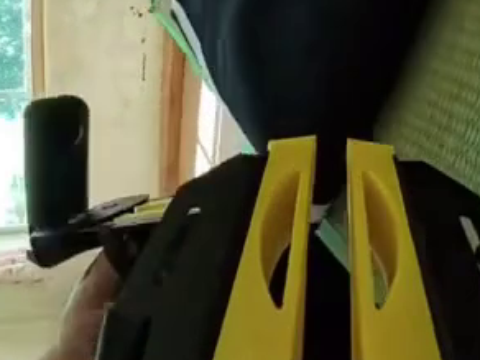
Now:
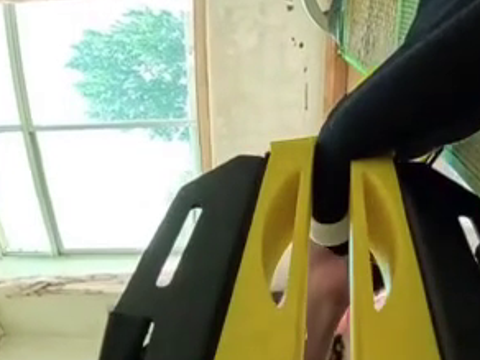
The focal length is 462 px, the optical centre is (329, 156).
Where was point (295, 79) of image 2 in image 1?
[132, 49]
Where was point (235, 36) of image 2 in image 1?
[74, 4]
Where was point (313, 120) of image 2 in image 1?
[149, 90]
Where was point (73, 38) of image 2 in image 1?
out of view
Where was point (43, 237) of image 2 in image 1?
out of view
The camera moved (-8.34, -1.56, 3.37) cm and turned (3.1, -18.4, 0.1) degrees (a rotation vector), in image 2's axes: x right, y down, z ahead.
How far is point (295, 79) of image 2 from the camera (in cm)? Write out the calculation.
Same point in image 1: (132, 49)
Lens distortion: too large to triangulate
Depth ~ 315.5 cm
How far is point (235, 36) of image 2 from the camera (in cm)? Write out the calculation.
Same point in image 1: (74, 4)
Lens distortion: too large to triangulate
Depth ~ 295.3 cm
